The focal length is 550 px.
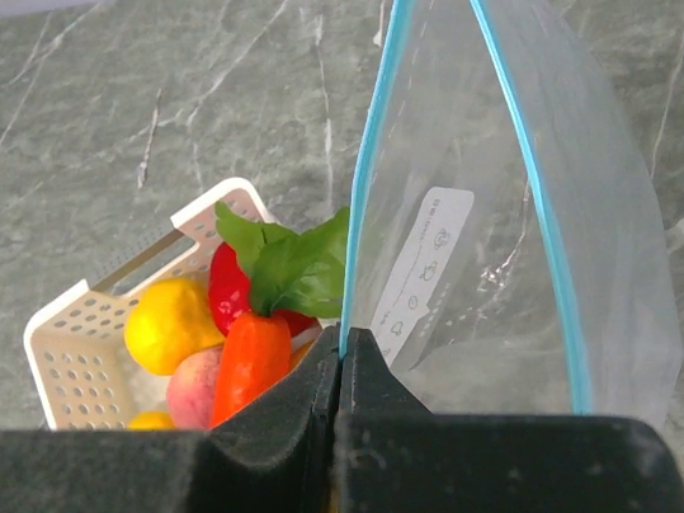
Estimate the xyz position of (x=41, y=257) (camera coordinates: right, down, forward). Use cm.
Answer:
(-28.9, 0.1, 54.4)

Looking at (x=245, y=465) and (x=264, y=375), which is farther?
(x=264, y=375)

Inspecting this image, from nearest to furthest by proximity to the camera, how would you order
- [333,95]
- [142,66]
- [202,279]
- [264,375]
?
[264,375] < [202,279] < [333,95] < [142,66]

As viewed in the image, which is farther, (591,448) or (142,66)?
(142,66)

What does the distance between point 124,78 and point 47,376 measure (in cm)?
31.6

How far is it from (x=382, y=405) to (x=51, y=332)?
40.8 centimetres

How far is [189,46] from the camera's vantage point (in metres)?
0.558

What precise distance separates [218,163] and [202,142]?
3.0 cm

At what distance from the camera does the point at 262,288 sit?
34.0 cm

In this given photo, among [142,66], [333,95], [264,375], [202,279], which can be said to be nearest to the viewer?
[264,375]

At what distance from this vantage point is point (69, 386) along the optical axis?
0.420m

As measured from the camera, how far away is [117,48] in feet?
1.932

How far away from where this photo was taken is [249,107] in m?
0.515

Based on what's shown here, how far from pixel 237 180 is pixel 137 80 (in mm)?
251

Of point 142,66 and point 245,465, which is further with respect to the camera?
point 142,66

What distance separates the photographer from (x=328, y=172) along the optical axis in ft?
1.544

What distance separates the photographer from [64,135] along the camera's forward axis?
0.579 m

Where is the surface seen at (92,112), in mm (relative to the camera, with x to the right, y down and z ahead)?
(-254, -146, 576)

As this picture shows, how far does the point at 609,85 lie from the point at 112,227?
0.445 metres

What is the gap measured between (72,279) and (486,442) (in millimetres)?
556

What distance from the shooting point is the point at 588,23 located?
0.433m

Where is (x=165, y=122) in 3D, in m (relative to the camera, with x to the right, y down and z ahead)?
(-0.169, -0.128, 0.542)

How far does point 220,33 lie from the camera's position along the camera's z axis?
1.806ft
